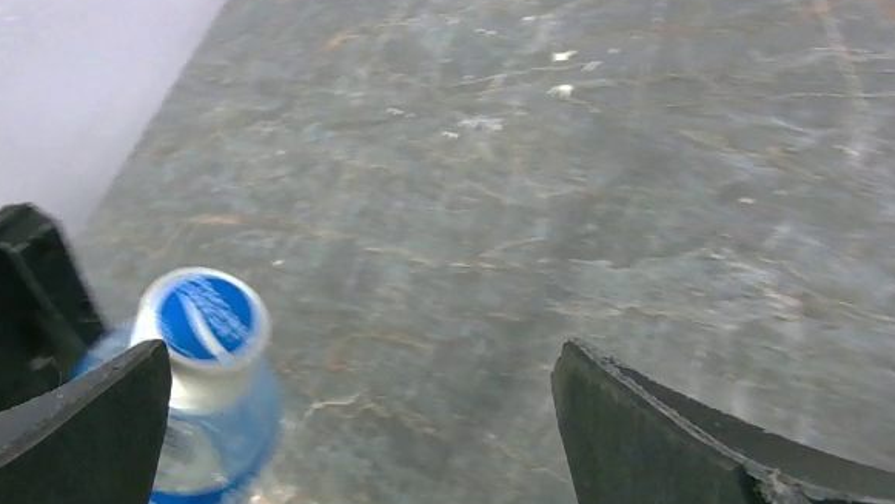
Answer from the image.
How far does the hand have to reach forward to get level with the bottle at column 201, row 312 (metres)?
0.01 m.
Does the extended centerline of the gripper come within 0.015 m of the bottle at column 201, row 312?
a. Yes b. No
b.
